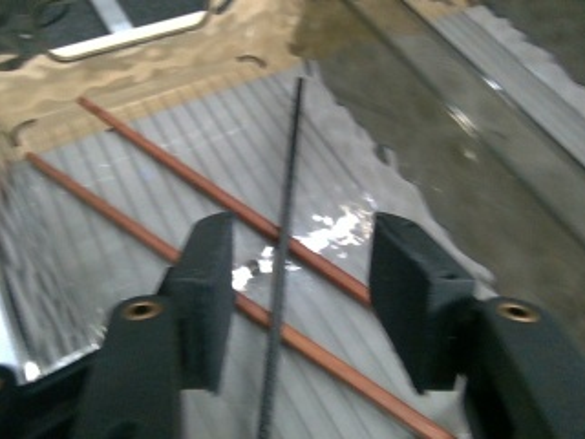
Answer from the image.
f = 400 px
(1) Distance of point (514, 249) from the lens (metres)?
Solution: 0.151 metres
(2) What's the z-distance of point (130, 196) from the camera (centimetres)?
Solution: 19.0 centimetres
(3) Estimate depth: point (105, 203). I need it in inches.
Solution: 7.3 inches
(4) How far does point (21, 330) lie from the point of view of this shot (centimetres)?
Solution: 9.0 centimetres
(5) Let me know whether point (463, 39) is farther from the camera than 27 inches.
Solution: no
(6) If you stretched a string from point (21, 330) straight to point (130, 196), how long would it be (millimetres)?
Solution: 108 millimetres
